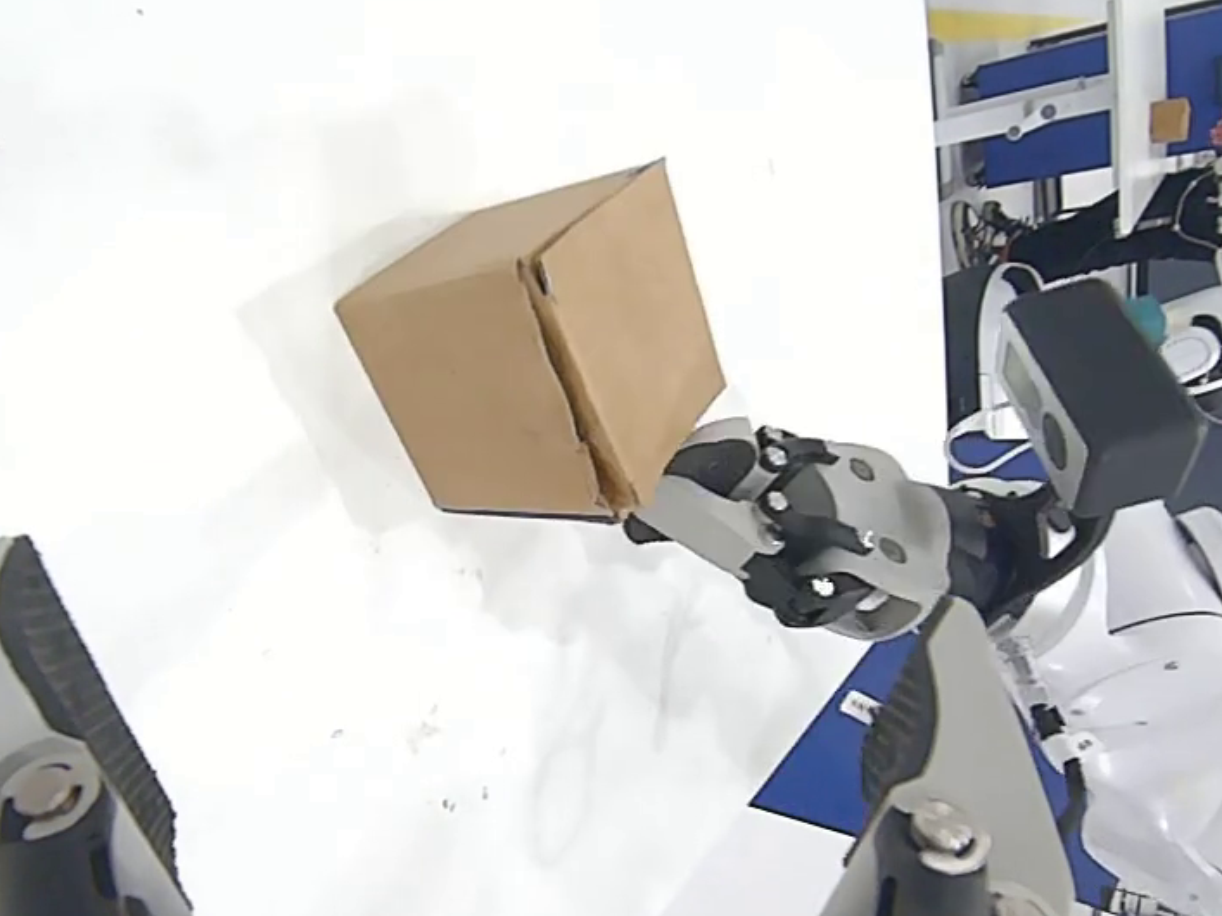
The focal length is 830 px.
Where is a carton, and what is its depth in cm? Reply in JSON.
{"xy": [533, 370], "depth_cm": 23.3}
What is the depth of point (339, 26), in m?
0.258
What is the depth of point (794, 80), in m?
0.477
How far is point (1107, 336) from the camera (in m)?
0.229
